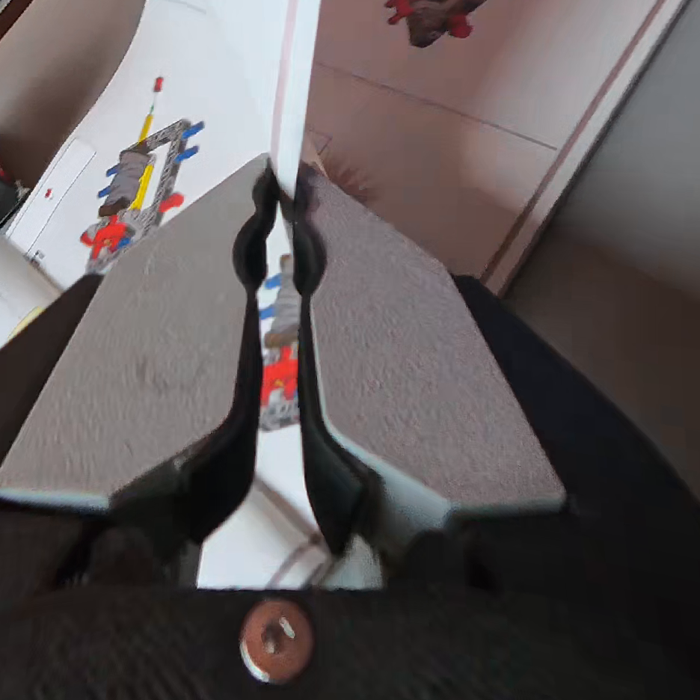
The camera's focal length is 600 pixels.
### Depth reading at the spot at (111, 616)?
I'd say 55 millimeters.

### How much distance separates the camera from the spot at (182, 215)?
The camera is 104 millimeters from the spot at (182, 215).

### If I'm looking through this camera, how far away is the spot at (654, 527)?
Looks like 71 millimeters.

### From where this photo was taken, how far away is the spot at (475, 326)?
Its depth is about 90 millimeters.

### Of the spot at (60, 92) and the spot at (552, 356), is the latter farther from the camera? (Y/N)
N.

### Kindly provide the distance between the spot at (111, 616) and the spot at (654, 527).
Somewhere around 54 millimeters.

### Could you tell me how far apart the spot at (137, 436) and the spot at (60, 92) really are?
Roughly 259 millimeters in a straight line.

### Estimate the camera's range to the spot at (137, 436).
The camera is 72 millimeters from the spot at (137, 436).

